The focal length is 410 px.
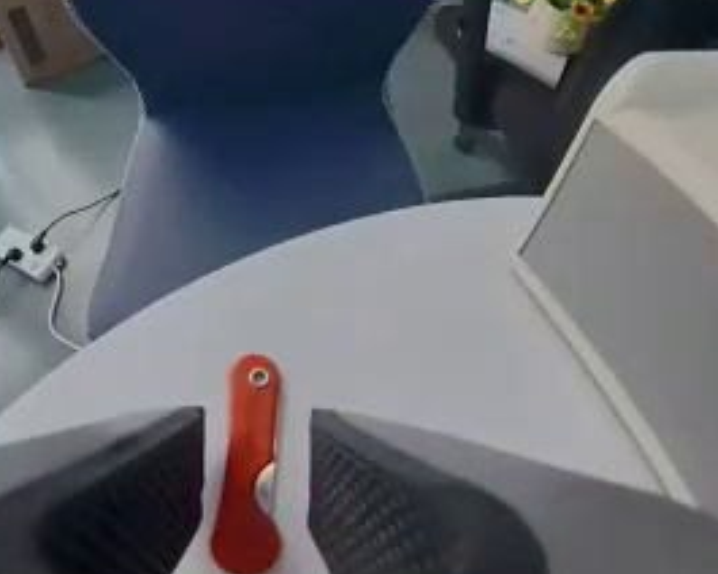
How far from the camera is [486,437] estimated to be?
0.127 meters

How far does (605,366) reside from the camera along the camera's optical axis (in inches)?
5.10

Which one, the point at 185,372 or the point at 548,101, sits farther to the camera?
the point at 548,101

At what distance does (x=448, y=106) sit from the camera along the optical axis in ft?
4.280

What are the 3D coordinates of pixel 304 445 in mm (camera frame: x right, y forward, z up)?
(-15, 120, -48)

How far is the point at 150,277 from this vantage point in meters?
0.395

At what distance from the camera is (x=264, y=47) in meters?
0.466

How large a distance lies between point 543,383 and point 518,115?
1.908 feet

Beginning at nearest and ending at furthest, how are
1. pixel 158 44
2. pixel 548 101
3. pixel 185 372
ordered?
1. pixel 185 372
2. pixel 158 44
3. pixel 548 101

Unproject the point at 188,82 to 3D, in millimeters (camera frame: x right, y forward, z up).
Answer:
(-232, 486, 284)

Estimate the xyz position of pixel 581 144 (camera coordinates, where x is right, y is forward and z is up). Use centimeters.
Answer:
(6.5, 11.0, 3.8)

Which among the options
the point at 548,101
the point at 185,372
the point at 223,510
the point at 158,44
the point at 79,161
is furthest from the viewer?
the point at 79,161

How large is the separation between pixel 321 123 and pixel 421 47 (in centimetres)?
124.8

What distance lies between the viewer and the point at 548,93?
0.602 m

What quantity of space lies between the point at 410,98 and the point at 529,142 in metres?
0.845

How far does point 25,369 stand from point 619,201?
100.9cm

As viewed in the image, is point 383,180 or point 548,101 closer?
point 383,180

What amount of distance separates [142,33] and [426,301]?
1.633 feet

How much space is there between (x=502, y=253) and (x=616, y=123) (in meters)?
0.072

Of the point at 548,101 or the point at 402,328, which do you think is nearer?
the point at 402,328

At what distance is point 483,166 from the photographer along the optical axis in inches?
46.11

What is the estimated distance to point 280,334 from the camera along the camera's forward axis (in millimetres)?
137

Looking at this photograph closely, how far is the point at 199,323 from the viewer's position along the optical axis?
13.6 cm
